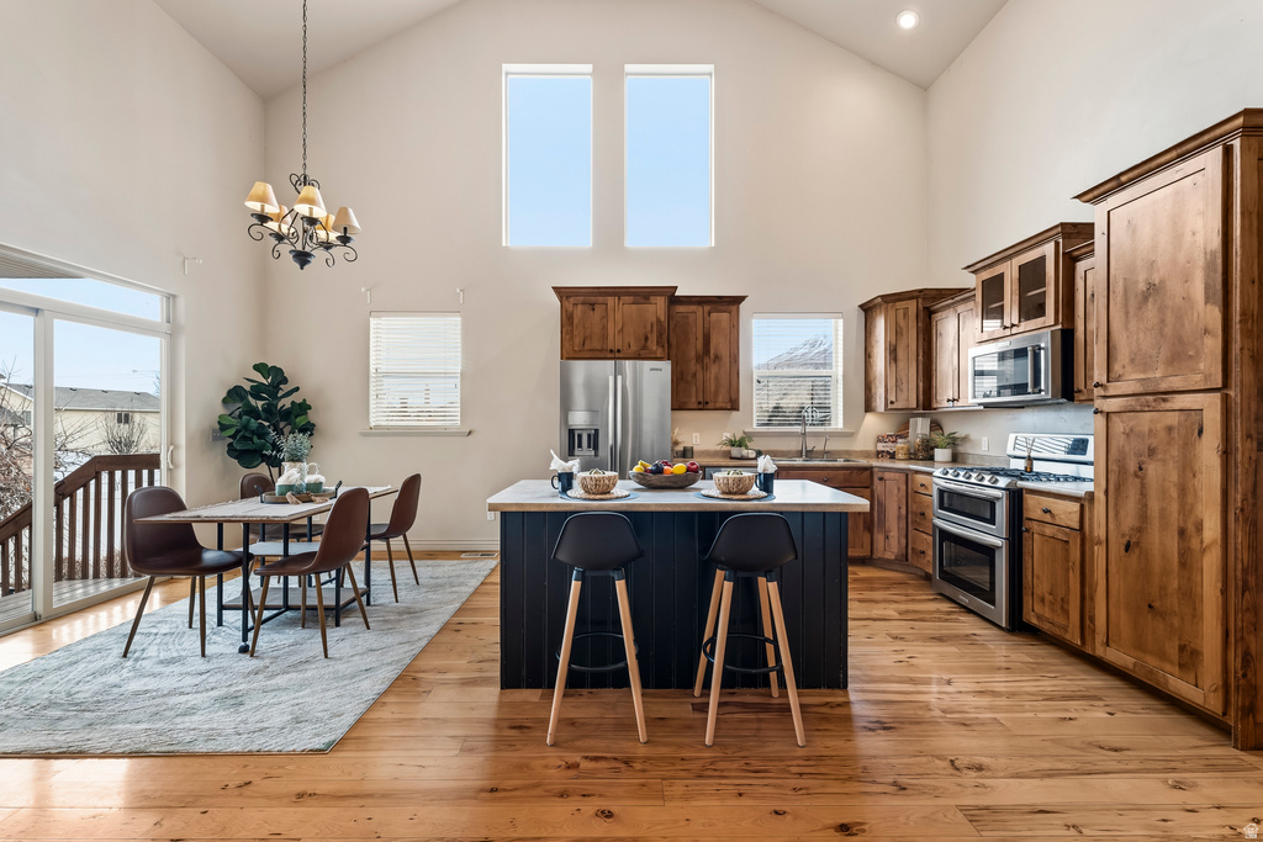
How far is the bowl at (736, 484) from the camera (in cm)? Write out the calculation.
Endpoints: (713, 481), (755, 481)
Actual span ~ 21.2 cm
Apparent span = 755 - 713 = 42 px
Focal length ~ 490 px
Distance = focal length * actual span / apparent span = 490 * 21.2 / 42 = 247.3 cm
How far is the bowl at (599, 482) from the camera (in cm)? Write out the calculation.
Endpoints: (575, 478), (617, 481)
Actual span ~ 21.6 cm
Apparent span = sqrt((617 - 575)**2 + (481 - 478)**2) = 42 px
Distance = focal length * actual span / apparent span = 490 * 21.6 / 42 = 252.0 cm
